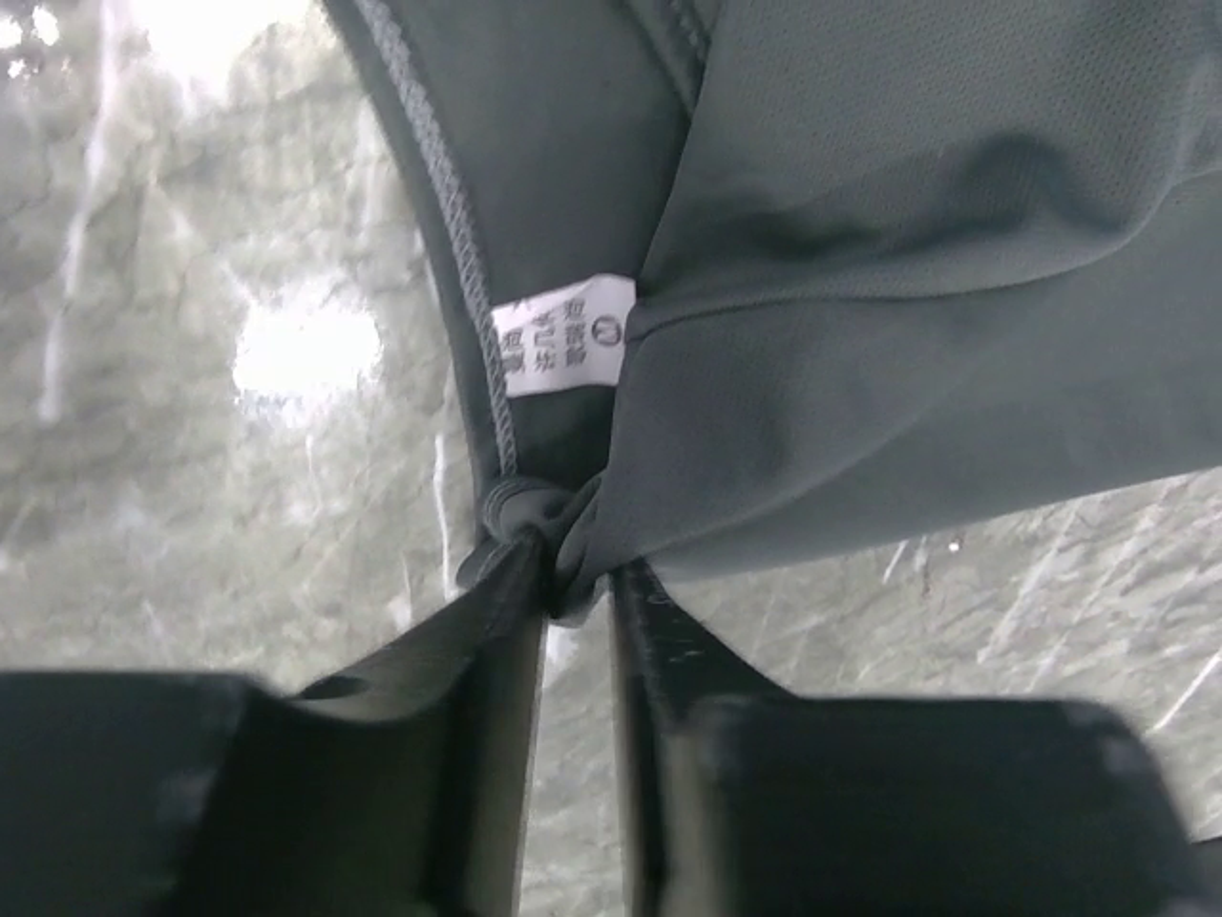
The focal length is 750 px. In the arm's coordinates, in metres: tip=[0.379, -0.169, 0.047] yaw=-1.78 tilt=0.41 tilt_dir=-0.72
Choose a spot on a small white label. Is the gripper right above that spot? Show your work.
Small white label: at (562, 335)
Spot straight below the gripper: (570, 521)
Offset right in the image ≈ 0.002 m
Offset up in the image ≈ 0.033 m
Image right, in the arm's axes = (cos(yaw), sin(yaw)) = (cos(-1.78), sin(-1.78)) = (-0.208, -0.978)
Image up, in the arm's axes = (-sin(yaw), cos(yaw)) = (0.978, -0.208)
Move = offset right × image right + offset up × image up = 0.002 × (-0.208, -0.978) + 0.033 × (0.978, -0.208) = (0.032, -0.009) m
New position = tip + move = (0.379, -0.169) + (0.032, -0.009) = (0.411, -0.178) m
Distance to move = √(0.032² + (-0.009)²) = 0.033 m
Lined up (within 0.02 m)? 0.033 ≥ 0.02, so no
